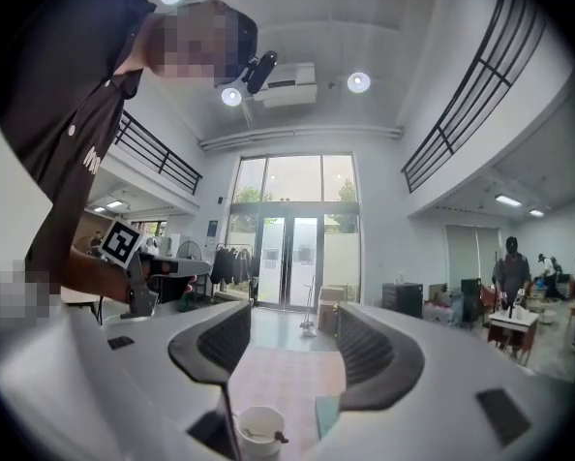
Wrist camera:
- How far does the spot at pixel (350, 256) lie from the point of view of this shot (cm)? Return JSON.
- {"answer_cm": 314.5}
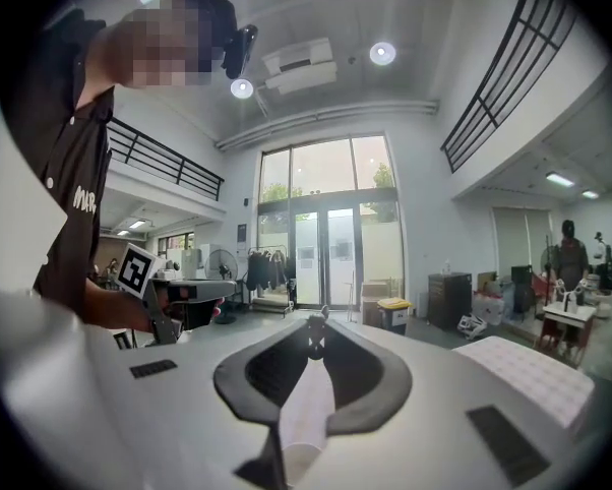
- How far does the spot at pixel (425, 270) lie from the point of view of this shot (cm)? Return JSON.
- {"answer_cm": 244.9}
